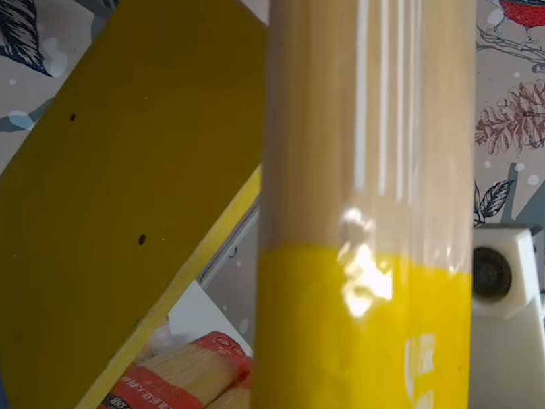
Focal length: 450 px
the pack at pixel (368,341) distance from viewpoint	8 centimeters
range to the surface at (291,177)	8 centimeters
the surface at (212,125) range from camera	28 centimeters
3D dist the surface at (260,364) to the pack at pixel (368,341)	2 centimeters
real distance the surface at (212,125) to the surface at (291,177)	20 centimeters
